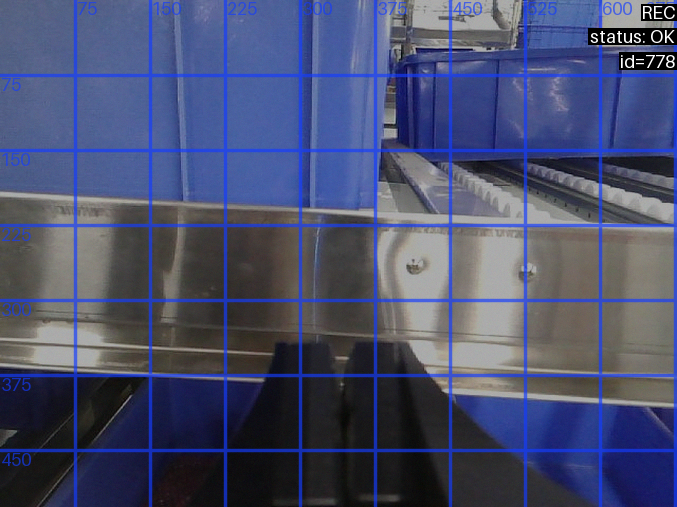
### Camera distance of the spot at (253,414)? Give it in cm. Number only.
8.9

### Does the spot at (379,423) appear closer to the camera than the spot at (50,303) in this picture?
yes

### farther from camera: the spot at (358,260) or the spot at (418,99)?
spot at (418,99)

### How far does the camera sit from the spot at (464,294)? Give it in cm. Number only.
27.3

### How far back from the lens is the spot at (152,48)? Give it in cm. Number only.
26.1

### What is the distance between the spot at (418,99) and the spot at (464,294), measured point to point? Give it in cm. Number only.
64.7

